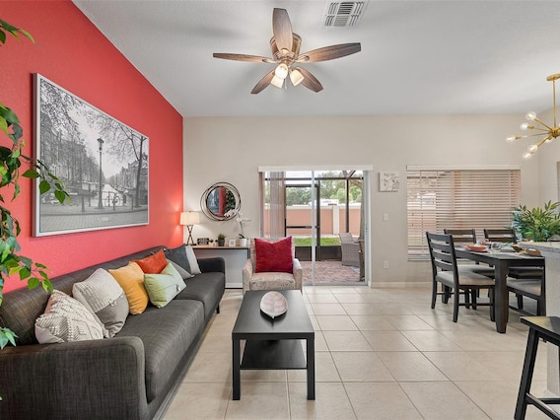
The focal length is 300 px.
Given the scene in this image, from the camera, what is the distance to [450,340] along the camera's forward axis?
3.00m

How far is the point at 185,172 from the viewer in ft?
16.5

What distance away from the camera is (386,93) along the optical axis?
412 cm

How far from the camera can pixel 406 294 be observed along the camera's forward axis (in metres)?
4.63

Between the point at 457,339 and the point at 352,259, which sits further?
the point at 352,259

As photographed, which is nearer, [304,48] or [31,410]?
[31,410]

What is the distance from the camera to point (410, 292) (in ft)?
15.6

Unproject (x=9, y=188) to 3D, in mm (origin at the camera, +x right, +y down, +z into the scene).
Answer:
(-1552, -122, 1675)

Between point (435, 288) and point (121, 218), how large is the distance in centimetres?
378

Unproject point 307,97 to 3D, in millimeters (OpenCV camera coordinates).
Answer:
(371, -1564, 4196)

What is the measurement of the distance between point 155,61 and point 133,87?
374 mm

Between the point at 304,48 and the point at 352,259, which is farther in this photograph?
the point at 352,259

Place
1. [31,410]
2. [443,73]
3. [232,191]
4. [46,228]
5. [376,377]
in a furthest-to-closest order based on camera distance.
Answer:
[232,191] > [443,73] > [376,377] > [46,228] > [31,410]

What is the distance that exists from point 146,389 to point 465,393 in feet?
6.95

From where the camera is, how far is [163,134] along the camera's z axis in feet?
13.5

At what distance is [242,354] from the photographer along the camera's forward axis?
98.4 inches

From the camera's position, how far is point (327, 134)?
16.7ft

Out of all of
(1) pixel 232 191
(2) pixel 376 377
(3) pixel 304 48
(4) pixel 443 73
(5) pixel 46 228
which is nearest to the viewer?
(5) pixel 46 228

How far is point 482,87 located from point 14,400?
5275mm

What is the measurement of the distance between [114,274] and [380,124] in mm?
4488

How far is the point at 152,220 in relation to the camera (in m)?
3.73

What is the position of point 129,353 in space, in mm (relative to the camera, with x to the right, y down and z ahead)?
(-733, 698, 1445)

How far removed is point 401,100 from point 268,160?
2.17 meters
